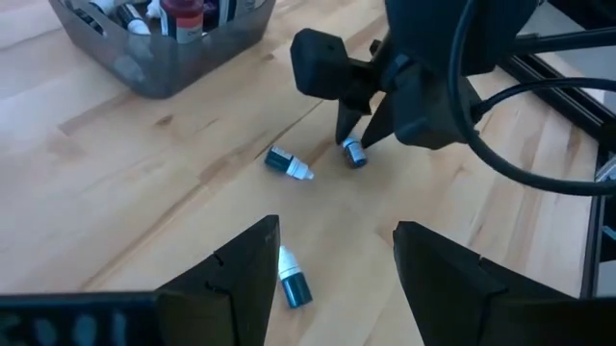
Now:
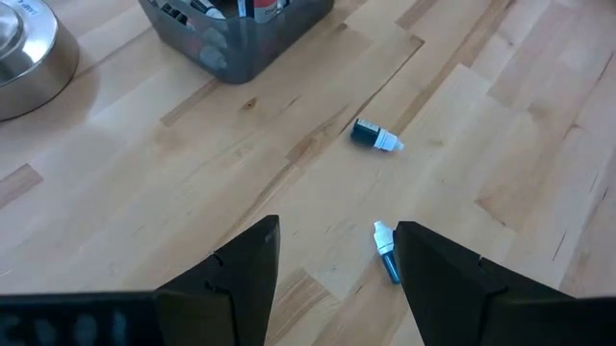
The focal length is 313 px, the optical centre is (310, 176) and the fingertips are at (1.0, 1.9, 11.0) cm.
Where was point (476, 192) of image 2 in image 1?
[376, 222]
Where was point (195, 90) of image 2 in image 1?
[106, 99]
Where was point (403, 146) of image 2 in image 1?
[313, 176]
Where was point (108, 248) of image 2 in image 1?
out of view
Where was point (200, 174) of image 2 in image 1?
[100, 188]
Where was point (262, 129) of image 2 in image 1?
[175, 147]
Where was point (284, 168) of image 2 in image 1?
[194, 188]
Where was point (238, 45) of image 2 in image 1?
[158, 61]
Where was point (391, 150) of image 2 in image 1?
[302, 178]
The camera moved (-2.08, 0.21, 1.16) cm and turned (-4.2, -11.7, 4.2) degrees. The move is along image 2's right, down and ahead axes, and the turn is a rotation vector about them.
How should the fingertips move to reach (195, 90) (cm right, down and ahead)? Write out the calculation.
Match in image 1: (106, 99)
Lens distortion: small, but the point shifts too little to triangulate reliably
Depth by eye ≈ 29.4 cm
Right of the camera = (x - centre x) · depth / focal length = (195 - 310) · 29.4 / 313 = -10.8 cm
Down from the camera = (y - centre y) · depth / focal length = (90 - 176) · 29.4 / 313 = -8.1 cm
From the fingertips = (right, down, depth) - fingertips = (-10.8, -8.1, 29.4) - (1.0, 1.9, 11.0) = (-11.8, -10.0, 18.4) cm
Between the fingers? no
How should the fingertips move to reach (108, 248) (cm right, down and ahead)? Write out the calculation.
Match in image 1: out of view, so can't triangulate
Depth by eye ≈ 22.9 cm
Right of the camera ≈ -15.0 cm
Down from the camera ≈ 5.4 cm
From the fingertips = (right, down, depth) - fingertips = (-15.0, 5.4, 22.9) - (1.0, 1.9, 11.0) = (-16.0, 3.5, 11.9) cm
Between the fingers? no
